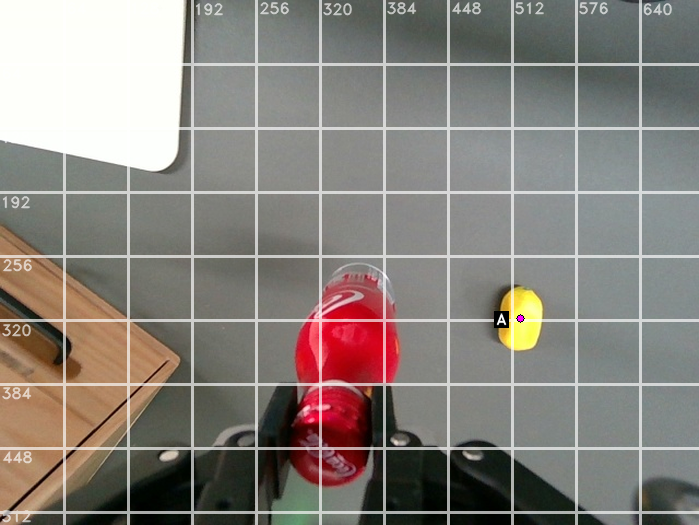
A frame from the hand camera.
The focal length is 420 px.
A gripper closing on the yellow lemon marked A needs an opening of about 50 mm.
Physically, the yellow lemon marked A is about 79 mm in length.
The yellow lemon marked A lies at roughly 503 mm from the camera.
